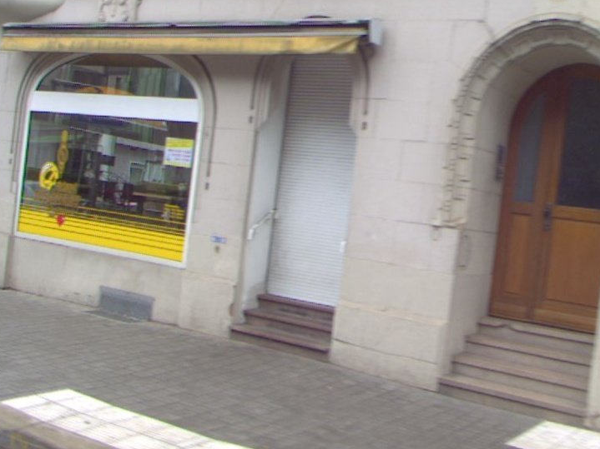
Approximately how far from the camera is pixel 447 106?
745 centimetres

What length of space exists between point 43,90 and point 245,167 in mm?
3743

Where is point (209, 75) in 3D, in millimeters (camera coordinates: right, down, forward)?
(-964, -1565, 9176)

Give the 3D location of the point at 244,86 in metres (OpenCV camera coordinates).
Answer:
(-0.57, -1.42, 8.89)

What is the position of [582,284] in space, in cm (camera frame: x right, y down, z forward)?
(268, 55, 755)

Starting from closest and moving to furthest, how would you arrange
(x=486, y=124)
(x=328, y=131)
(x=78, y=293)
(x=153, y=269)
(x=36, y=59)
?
(x=486, y=124), (x=328, y=131), (x=153, y=269), (x=78, y=293), (x=36, y=59)

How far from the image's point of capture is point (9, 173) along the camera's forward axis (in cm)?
1116

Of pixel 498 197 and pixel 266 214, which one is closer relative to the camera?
pixel 498 197

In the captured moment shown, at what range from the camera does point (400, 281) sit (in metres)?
7.68

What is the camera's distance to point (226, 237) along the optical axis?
29.3ft

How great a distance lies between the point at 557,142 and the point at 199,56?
3823mm

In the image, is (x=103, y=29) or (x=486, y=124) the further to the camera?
(x=103, y=29)

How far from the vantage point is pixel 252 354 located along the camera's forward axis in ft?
26.8

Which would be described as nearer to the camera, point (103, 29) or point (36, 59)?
point (103, 29)

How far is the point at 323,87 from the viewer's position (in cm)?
901

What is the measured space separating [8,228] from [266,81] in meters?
4.37

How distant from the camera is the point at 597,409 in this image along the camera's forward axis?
6415 mm

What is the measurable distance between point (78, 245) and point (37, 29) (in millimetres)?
2591

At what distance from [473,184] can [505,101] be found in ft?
2.95

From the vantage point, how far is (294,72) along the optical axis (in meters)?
9.23

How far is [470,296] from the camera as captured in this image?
763cm

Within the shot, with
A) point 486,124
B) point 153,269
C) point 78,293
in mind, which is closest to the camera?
point 486,124

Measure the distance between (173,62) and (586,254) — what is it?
16.4 feet
